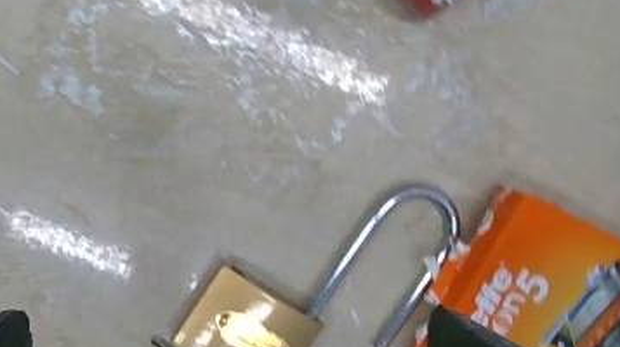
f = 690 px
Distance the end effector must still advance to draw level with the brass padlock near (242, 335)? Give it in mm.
Still 86 mm.
